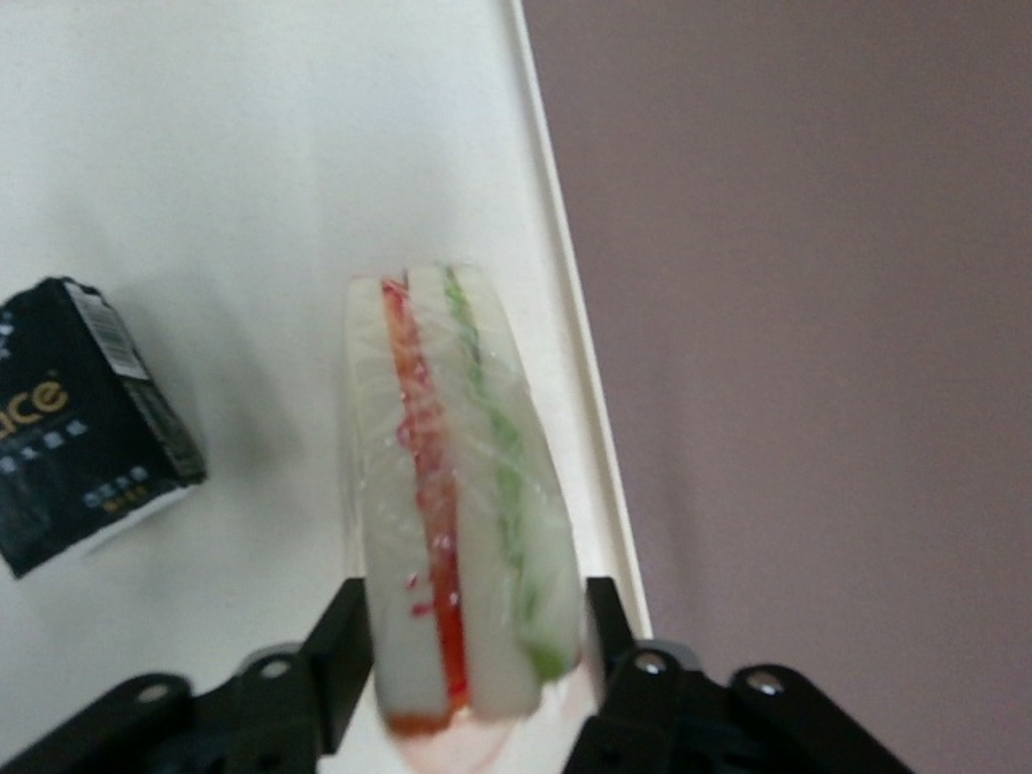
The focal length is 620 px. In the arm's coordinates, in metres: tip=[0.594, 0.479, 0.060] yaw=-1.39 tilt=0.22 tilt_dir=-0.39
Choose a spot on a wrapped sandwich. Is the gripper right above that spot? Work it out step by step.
Wrapped sandwich: at (452, 516)
Going straight down, the gripper lands at: (484, 601)
Gap right in the picture: about -0.008 m
Gap up in the picture: about 0.025 m
Picture right, in the arm's axes = (cos(yaw), sin(yaw)) = (cos(-1.39), sin(-1.39)) = (0.180, -0.984)
Picture up, in the arm's axes = (-sin(yaw), cos(yaw)) = (0.984, 0.180)
Move = gap right * picture right + gap up * picture up = -0.008 * (0.180, -0.984) + 0.025 * (0.984, 0.180) = (0.023, 0.012) m
Target = tip + move = (0.594, 0.479) + (0.023, 0.012) = (0.617, 0.491) m
Length of the move = sqrt(0.023^2 + 0.012^2) = 0.026 m
Lined up (within 0.02 m)? 0.026 >= 0.02, so no
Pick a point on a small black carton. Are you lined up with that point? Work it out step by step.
Small black carton: at (89, 428)
Going straight down, the gripper lands at: (484, 601)
Gap right in the picture: about -0.109 m
Gap up in the picture: about 0.044 m
Picture right, in the arm's axes = (cos(yaw), sin(yaw)) = (cos(-1.39), sin(-1.39)) = (0.180, -0.984)
Picture up, in the arm's axes = (-sin(yaw), cos(yaw)) = (0.984, 0.180)
Move = gap right * picture right + gap up * picture up = -0.109 * (0.180, -0.984) + 0.044 * (0.984, 0.180) = (0.024, 0.115) m
Target = tip + move = (0.594, 0.479) + (0.024, 0.115) = (0.618, 0.594) m
Length of the move = sqrt(0.024^2 + 0.115^2) = 0.117 m
Lined up (within 0.02 m)? 0.117 >= 0.02, so no
